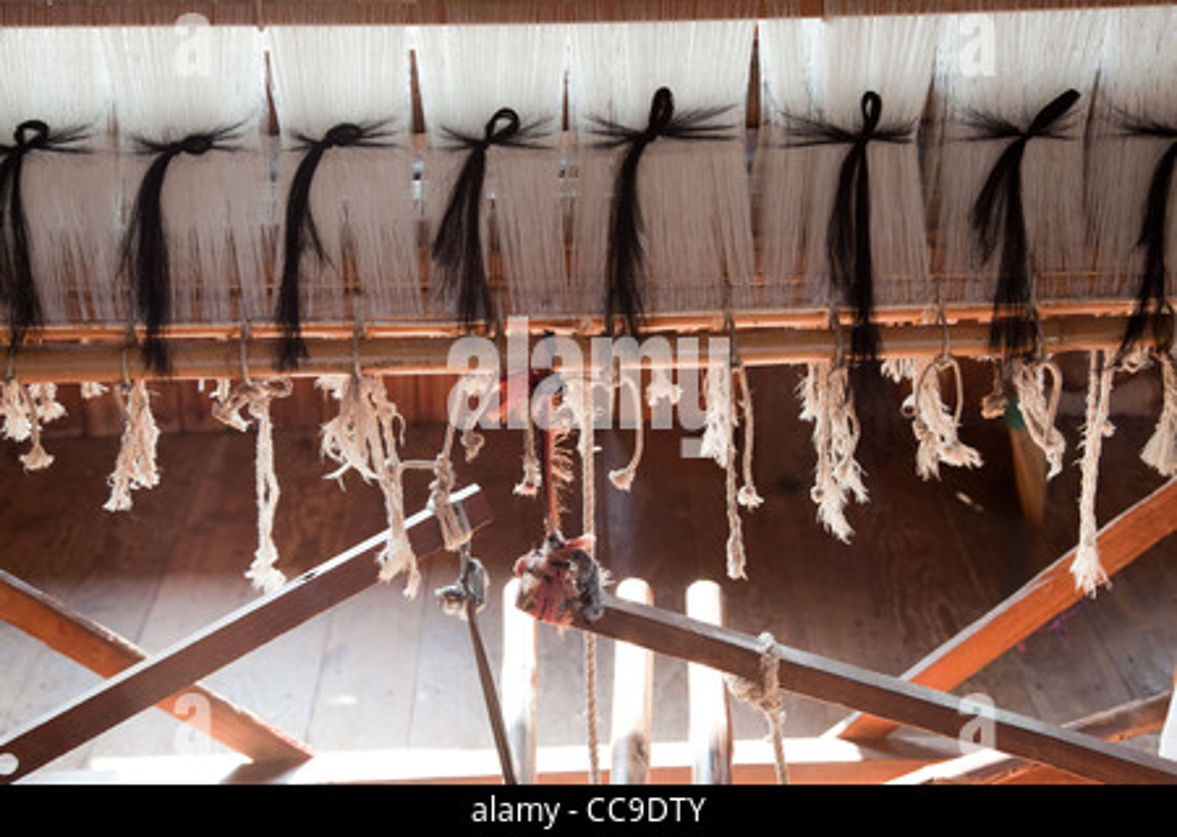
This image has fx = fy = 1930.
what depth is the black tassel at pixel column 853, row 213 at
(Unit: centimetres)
approximately 150.7 cm
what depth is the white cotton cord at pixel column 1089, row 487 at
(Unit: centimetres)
approximately 162.0 cm
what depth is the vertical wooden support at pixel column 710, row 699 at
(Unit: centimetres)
approximately 190.3 cm
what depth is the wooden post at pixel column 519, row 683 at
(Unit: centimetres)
approximately 200.4 cm
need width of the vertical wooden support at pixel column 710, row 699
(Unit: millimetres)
approximately 33 mm
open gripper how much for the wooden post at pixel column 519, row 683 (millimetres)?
approximately 35 mm
